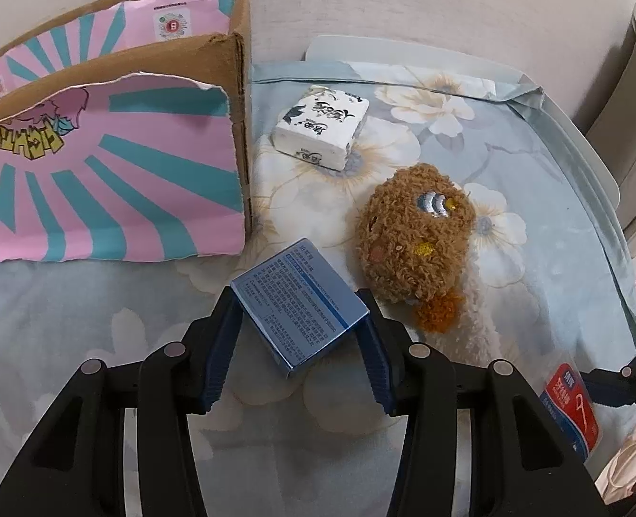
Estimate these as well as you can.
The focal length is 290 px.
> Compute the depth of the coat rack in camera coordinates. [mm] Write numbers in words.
No coat rack visible.
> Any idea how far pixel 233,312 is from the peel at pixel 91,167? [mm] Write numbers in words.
Not in the image.
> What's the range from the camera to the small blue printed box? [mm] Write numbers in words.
Ninety-four millimetres.
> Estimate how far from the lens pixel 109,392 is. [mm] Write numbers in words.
Fifty-six millimetres.
